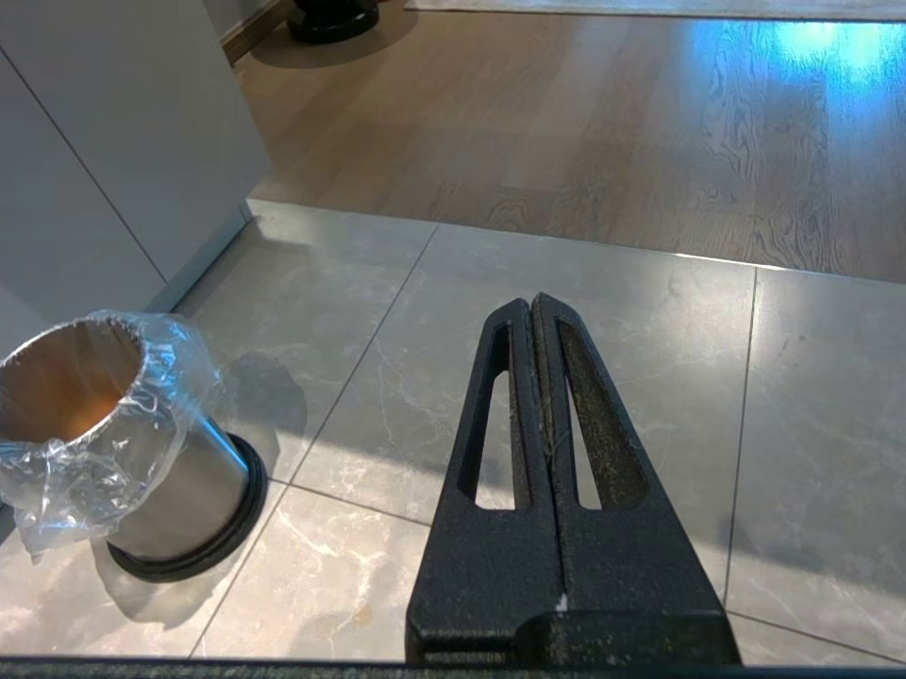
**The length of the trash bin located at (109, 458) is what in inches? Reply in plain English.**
Best guess, 14.0 in.

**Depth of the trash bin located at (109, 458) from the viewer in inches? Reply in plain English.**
Depth: 23.9 in.

